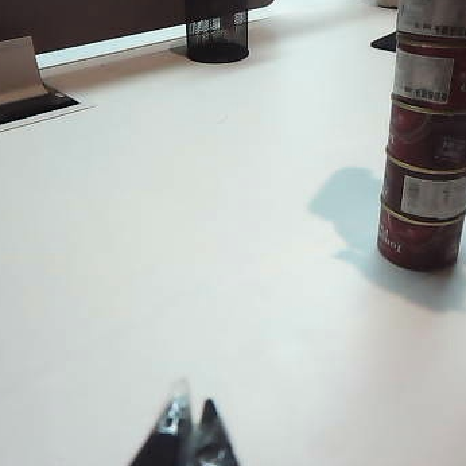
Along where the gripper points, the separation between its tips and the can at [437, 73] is 9.8 inches.
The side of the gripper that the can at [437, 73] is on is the right.
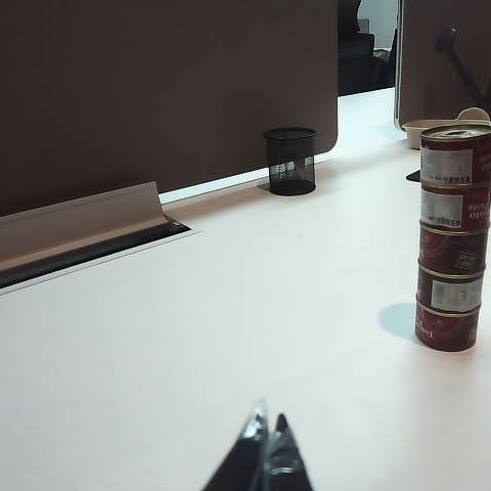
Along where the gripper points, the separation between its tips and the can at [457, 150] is 9.9 inches.
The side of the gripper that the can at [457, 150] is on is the right.
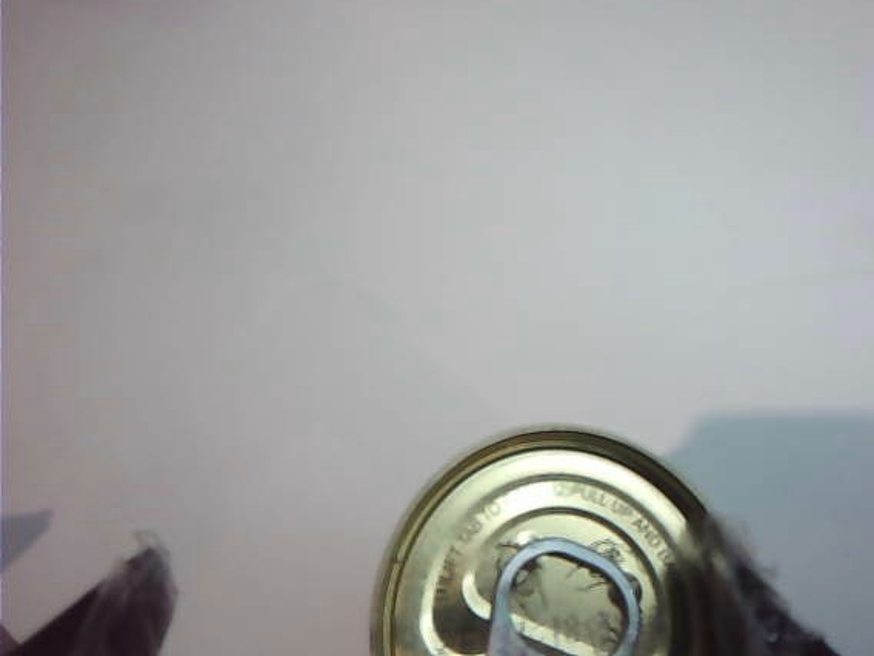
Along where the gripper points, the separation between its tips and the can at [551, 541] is 0.3 inches.
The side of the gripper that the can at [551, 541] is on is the right.
